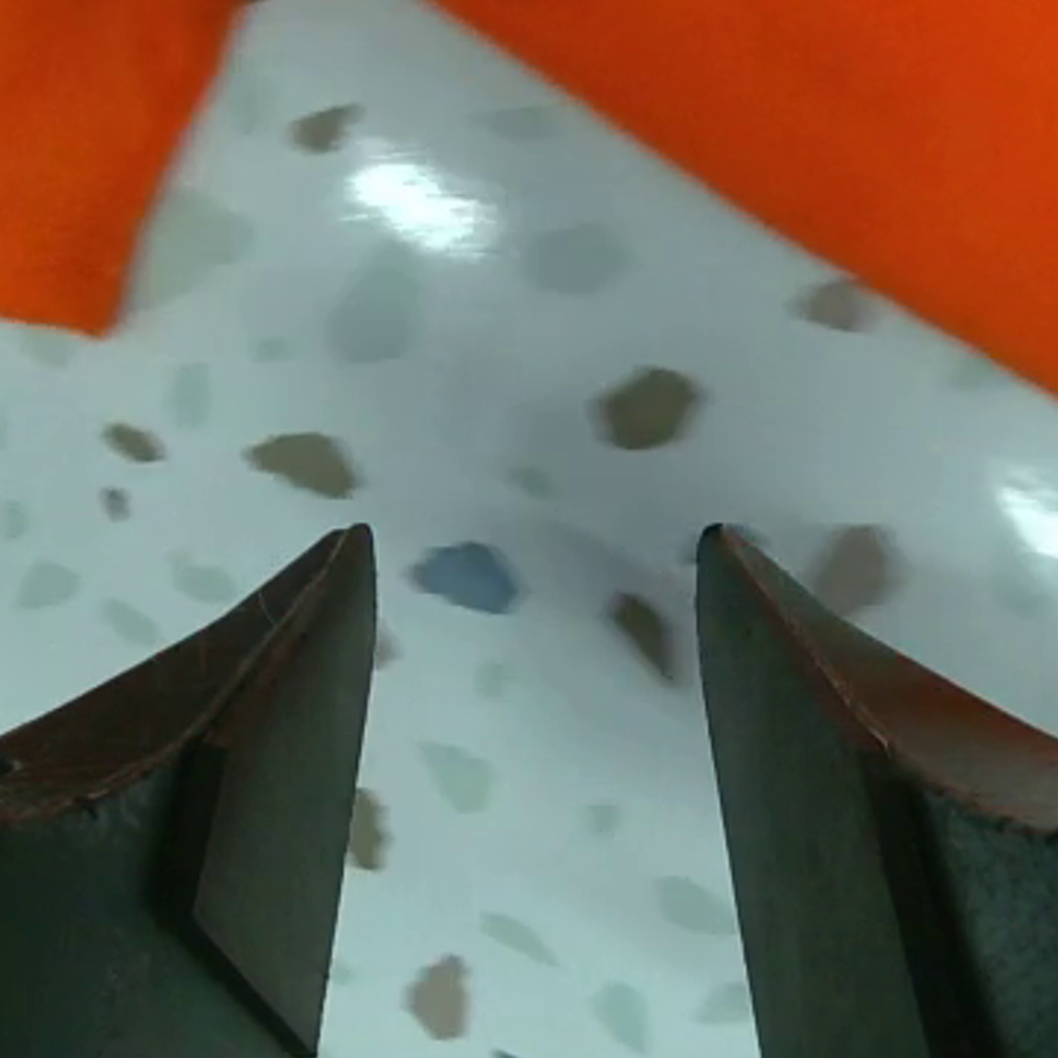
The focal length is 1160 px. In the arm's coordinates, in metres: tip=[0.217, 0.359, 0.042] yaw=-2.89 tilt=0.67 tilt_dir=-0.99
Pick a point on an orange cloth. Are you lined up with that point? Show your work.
Orange cloth: at (1053, 10)
Where the gripper would land if lowered vertically: (584, 491)
Error right in the picture ≈ 0.059 m
Error up in the picture ≈ 0.069 m
Picture right, in the arm's axes = (cos(yaw), sin(yaw)) = (cos(-2.89), sin(-2.89)) = (-0.969, -0.249)
Picture up, in the arm's axes = (-sin(yaw), cos(yaw)) = (0.249, -0.969)
Move = error right · picture right + error up · picture up = 0.059 · (-0.969, -0.249) + 0.069 · (0.249, -0.969) = (-0.040, -0.082) m
Goal = tip + move = (0.217, 0.359) + (-0.040, -0.082) = (0.177, 0.277) m
Distance to move = √((-0.040)² + (-0.082)²) = 0.091 m
Lined up (within 0.02 m)? 0.091 ≥ 0.02, so no
